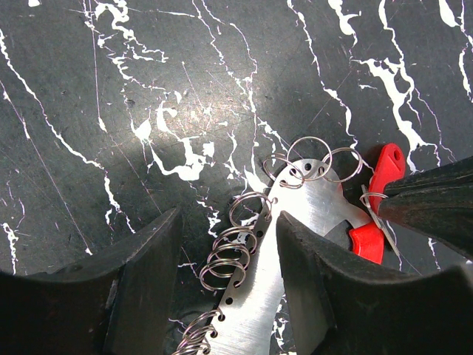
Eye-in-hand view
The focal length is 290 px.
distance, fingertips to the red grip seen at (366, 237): 87mm.
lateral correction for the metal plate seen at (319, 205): Right: 52mm.
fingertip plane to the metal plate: 14mm.
